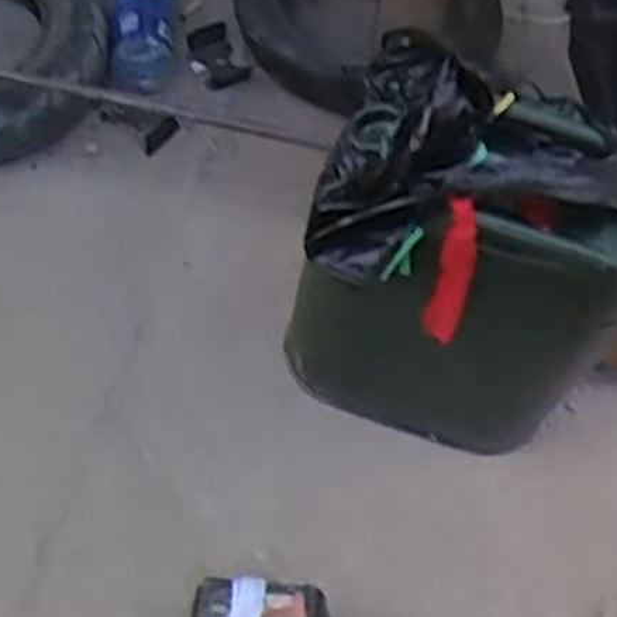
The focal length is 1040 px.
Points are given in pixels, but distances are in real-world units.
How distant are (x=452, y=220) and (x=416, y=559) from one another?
42.1 cm

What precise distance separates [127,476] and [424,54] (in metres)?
0.524

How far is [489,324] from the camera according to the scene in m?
0.880

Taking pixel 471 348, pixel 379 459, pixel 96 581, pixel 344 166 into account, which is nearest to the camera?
pixel 344 166

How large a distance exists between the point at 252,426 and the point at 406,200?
0.418 meters

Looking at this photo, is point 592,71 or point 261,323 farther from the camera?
point 261,323

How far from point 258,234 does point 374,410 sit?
0.253m

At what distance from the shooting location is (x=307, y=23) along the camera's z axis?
1.392 metres

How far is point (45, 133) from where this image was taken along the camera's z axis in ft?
4.030

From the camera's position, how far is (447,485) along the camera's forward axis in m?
1.101

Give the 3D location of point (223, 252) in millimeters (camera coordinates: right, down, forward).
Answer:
(-99, -65, 1209)

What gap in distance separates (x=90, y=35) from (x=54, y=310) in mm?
337

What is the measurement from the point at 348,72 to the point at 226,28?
0.676 feet

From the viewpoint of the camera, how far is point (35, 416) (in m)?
1.152

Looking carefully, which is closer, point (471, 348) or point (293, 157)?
point (471, 348)

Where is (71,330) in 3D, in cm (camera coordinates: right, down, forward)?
(-26.9, 2.5, 116.8)

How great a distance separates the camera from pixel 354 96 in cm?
134.3

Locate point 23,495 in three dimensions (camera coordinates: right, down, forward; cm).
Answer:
(-30.4, 19.9, 109.7)

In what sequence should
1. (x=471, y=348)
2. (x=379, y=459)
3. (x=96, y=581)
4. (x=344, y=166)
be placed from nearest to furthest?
(x=344, y=166)
(x=471, y=348)
(x=96, y=581)
(x=379, y=459)

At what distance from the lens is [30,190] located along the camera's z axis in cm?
121.7

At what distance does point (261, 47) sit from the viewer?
1.314m

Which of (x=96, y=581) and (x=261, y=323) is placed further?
(x=261, y=323)

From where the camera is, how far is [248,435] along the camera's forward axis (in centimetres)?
111.1
